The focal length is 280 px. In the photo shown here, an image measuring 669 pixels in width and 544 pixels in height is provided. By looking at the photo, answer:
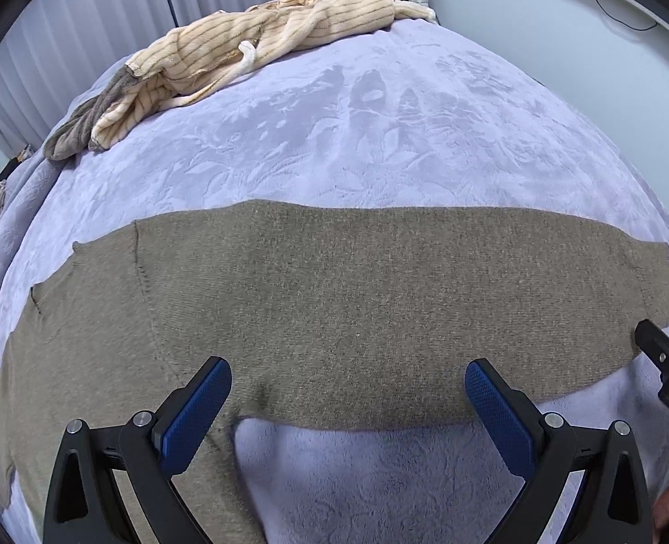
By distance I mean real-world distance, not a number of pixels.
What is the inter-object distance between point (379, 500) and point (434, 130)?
26.9 centimetres

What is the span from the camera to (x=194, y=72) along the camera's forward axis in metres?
0.316

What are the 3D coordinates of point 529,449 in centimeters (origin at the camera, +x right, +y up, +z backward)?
(5.2, -4.8, -5.1)

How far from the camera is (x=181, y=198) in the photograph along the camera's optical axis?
0.728 feet

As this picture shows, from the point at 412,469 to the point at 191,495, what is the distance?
12.9cm

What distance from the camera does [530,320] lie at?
0.131m

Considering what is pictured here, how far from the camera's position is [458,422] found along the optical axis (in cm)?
11.9

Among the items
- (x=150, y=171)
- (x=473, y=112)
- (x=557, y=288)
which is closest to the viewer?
(x=557, y=288)

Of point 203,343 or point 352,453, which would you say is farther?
point 203,343

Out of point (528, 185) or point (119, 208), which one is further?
point (119, 208)

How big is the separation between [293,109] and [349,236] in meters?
0.173

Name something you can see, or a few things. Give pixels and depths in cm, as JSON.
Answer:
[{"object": "cream striped garment", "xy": [252, 44], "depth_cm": 32.9}, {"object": "olive-brown knit sweater", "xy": [344, 299], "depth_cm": 16.3}]

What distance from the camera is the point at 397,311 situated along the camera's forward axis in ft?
0.505

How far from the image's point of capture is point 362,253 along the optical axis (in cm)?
17.5

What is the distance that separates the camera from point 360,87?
263 millimetres

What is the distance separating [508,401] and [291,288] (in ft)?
0.439

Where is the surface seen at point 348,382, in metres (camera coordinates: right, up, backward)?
(0.007, -0.058, -0.140)

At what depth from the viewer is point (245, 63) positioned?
306mm
